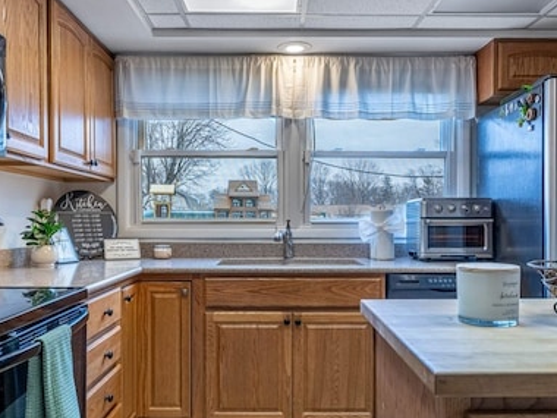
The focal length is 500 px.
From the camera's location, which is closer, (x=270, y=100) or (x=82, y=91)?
(x=82, y=91)

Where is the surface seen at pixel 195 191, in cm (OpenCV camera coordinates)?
(-54, -11, 323)

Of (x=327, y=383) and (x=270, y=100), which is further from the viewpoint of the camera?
(x=270, y=100)

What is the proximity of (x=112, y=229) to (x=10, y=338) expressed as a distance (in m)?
1.88

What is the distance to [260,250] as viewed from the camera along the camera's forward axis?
3.16m

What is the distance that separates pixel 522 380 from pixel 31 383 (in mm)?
1183

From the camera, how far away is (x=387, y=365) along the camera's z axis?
1.18 m

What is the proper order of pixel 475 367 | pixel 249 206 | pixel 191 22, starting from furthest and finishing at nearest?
pixel 249 206 → pixel 191 22 → pixel 475 367

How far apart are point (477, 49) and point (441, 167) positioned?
74 cm

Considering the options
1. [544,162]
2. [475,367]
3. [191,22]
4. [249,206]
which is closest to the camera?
[475,367]

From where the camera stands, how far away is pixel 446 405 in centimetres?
74

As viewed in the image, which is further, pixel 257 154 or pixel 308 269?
pixel 257 154

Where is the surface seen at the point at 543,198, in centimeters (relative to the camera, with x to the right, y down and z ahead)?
(122, -4, 228)

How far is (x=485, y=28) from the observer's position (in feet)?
9.01

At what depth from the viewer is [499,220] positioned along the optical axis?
9.14ft

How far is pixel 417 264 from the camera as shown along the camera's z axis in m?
2.67

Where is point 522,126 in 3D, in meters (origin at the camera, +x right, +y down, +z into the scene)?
(1.22, -0.41, 2.49)

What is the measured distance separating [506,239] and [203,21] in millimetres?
1995

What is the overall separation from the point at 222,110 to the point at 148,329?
4.43 feet

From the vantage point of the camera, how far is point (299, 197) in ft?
10.5

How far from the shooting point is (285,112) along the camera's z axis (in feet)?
9.91

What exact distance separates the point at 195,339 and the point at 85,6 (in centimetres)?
169

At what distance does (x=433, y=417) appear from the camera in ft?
2.63
